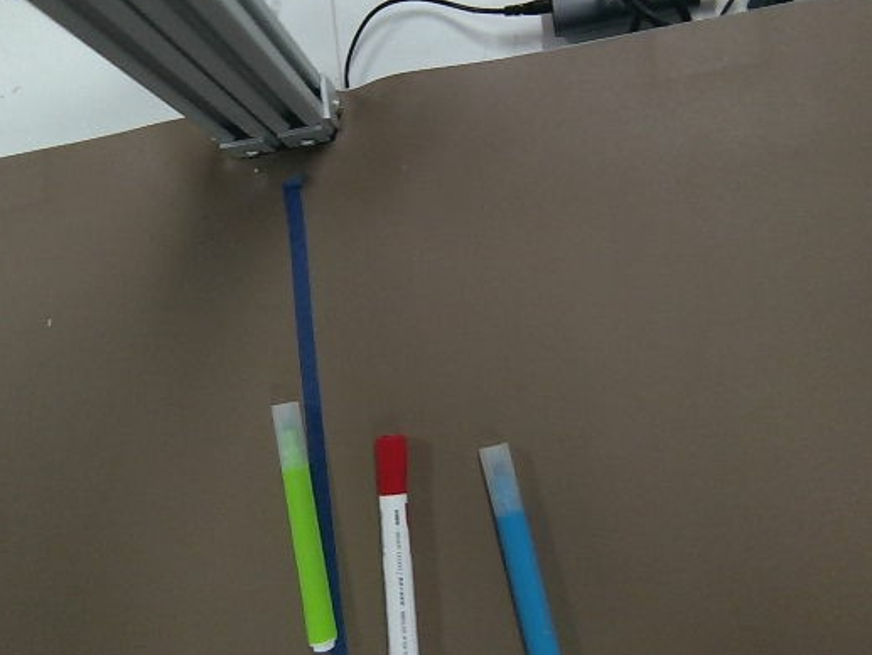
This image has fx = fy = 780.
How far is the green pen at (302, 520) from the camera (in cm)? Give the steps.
Physical size ≈ 13.2 cm
Endpoints: (284, 404), (324, 651)
Size in pixels = √((324 - 284)² + (651 - 404)²) = 250 px
Depth = focal length · physical size / size in pixels = 780 · 13.2 / 250 = 41.2 cm
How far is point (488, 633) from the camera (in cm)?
41.1
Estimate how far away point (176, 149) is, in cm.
47.2
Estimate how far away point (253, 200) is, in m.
0.46
